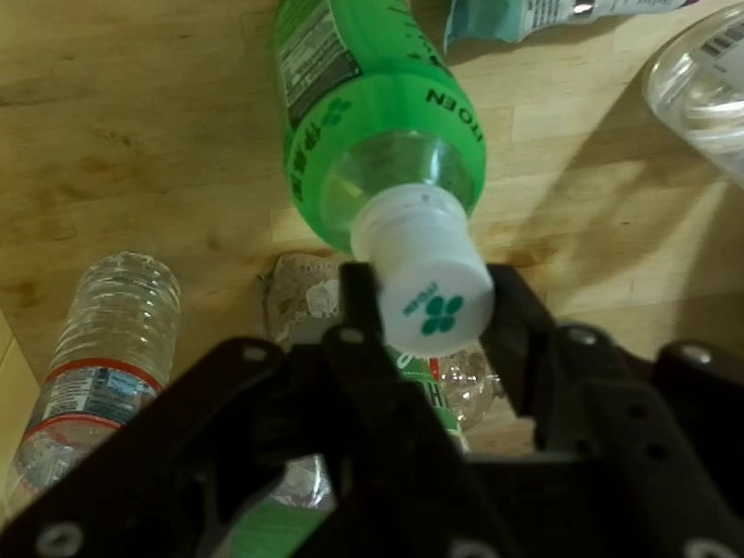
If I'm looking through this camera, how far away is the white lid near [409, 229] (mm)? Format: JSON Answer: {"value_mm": 161}
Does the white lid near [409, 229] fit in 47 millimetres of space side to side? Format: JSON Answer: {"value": true}
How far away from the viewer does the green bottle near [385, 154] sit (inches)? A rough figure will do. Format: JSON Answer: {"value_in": 7}
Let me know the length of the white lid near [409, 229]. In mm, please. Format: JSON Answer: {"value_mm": 45}
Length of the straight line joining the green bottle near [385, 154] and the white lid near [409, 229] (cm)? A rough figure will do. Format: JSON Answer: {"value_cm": 3}
